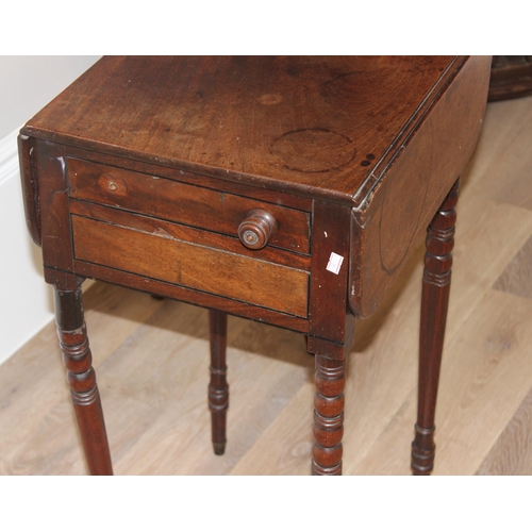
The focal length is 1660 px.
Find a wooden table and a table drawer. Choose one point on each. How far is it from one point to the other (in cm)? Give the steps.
Wooden table: pixel (255, 206), depth: about 203.3 cm
Table drawer: pixel (182, 202), depth: about 207.7 cm
Gap in the image plane: about 9.2 cm
Depth gap = 207.7 - 203.3 = 4.4 cm
Distance = sqrt(gap in the image plane^2 + depth gap^2) = sqrt(9.2^2 + 4.4^2) = 10.2 cm
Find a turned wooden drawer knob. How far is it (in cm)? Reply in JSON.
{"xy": [256, 229], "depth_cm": 201.3}
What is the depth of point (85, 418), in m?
2.395
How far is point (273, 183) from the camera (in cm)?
198.8
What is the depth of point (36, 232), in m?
2.197
